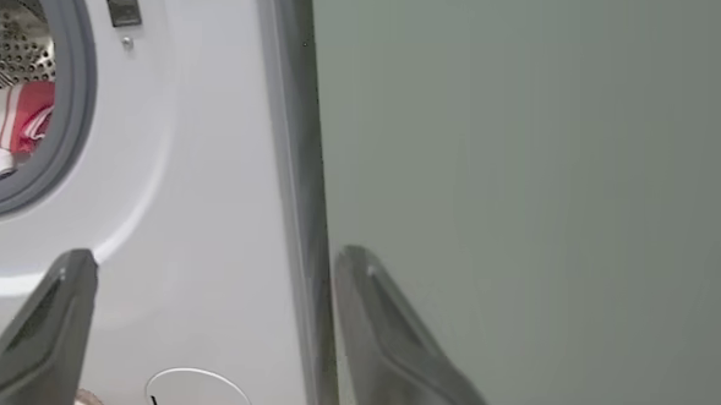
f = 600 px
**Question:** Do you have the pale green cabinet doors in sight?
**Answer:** Yes

